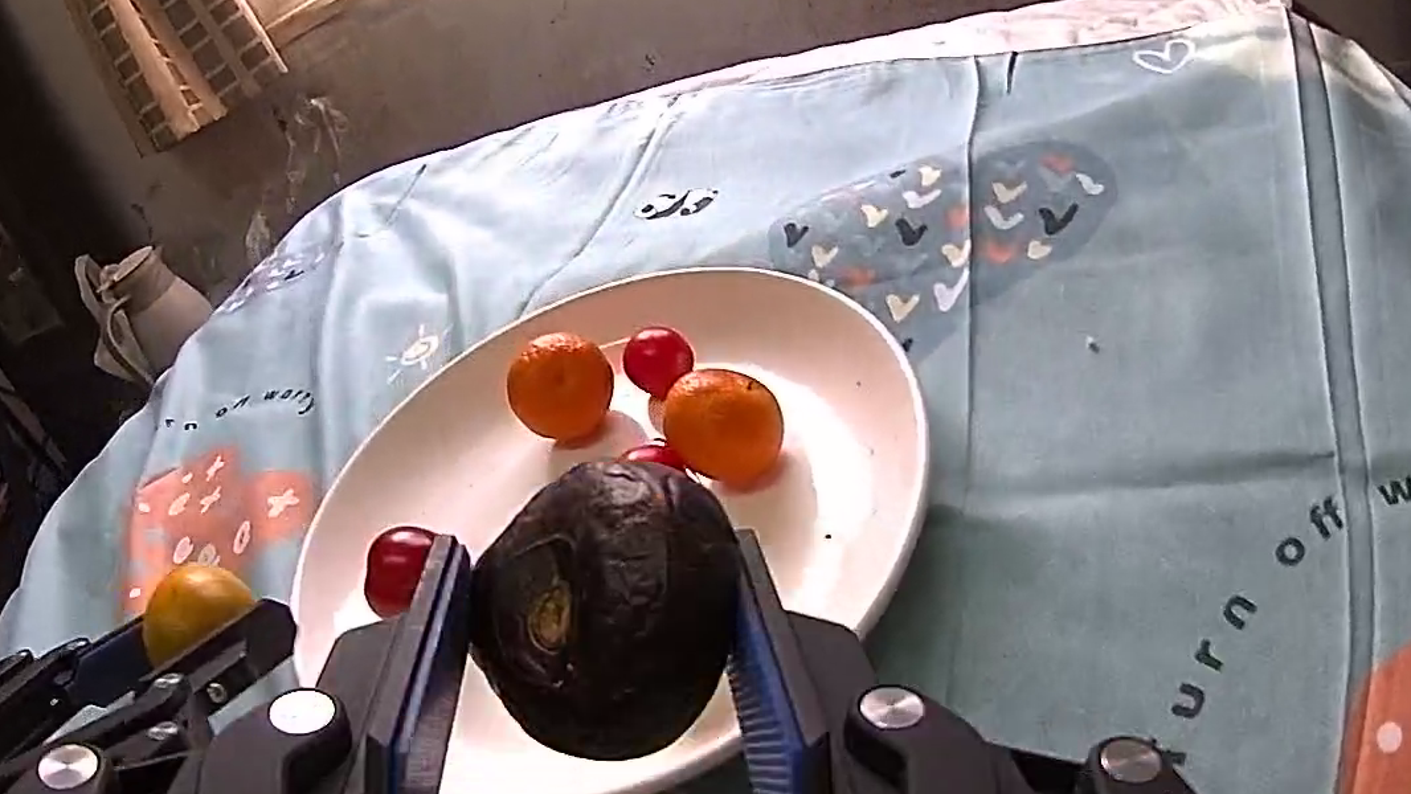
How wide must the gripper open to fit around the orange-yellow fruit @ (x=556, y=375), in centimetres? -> approx. 4.6 centimeters
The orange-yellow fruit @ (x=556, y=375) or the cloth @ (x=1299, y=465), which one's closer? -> the cloth
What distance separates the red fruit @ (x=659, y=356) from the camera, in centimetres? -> approx. 34.6 centimeters
